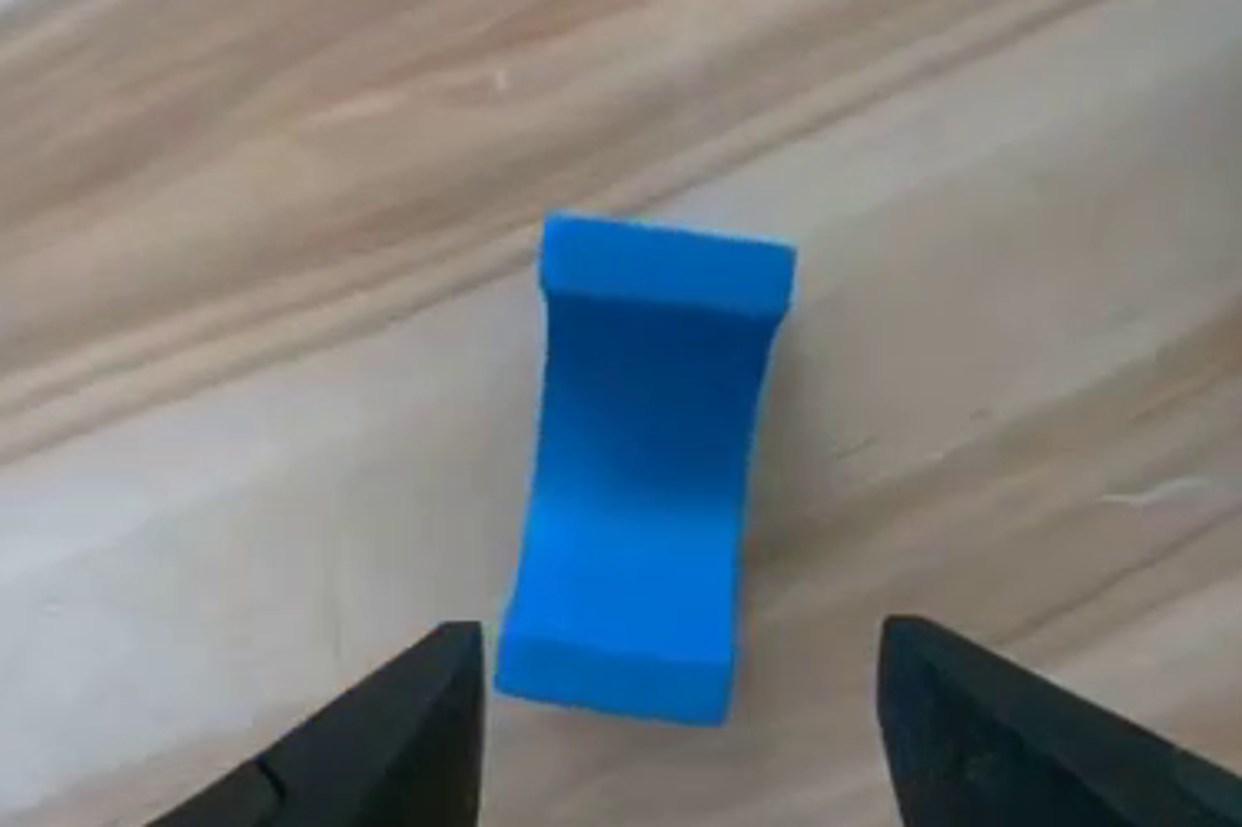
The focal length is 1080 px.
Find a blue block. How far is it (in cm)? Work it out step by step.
Pixel: (645, 469)
Edge pixels: (610, 713), (672, 226)
Apparent size = √((672 - 610)² + (713 - 226)²) = 491 px
True size ≈ 6.1 cm
Depth = focal length · true size / apparent size = 1080 · 6.1 / 491 = 13.4 cm
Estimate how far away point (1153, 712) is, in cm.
16.2
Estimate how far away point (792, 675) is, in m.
0.166
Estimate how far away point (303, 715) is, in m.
0.175
